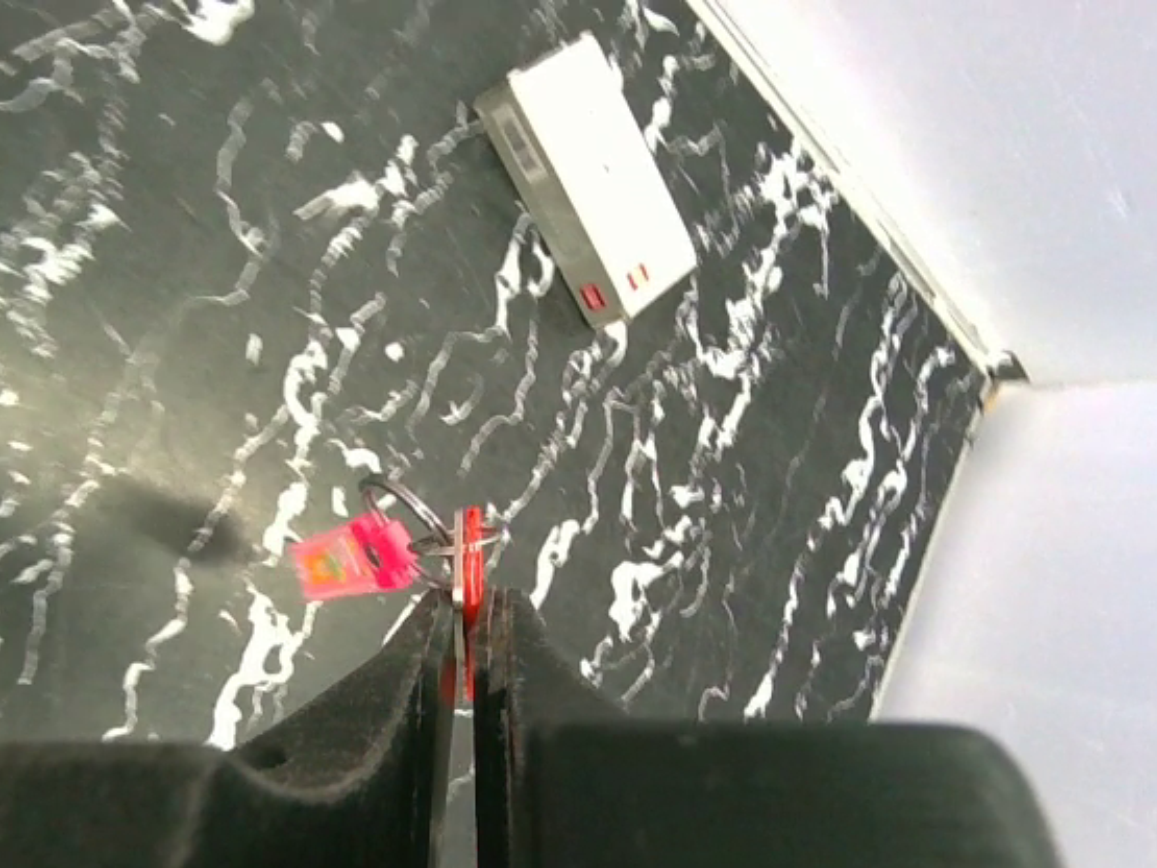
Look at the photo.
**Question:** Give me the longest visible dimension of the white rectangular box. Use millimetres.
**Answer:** 112 mm

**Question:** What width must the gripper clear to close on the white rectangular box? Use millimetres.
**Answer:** 60 mm

